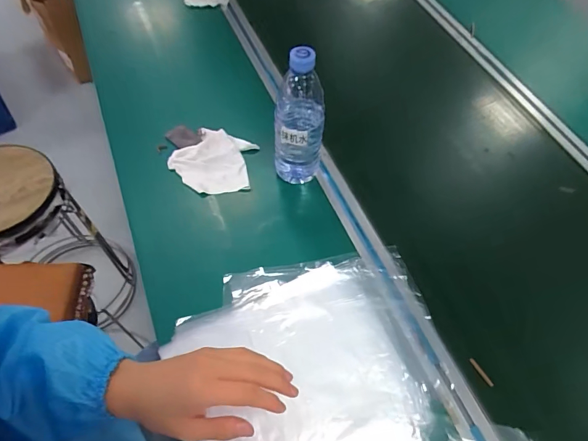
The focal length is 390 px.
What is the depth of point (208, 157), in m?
0.631
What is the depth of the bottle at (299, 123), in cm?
55.6
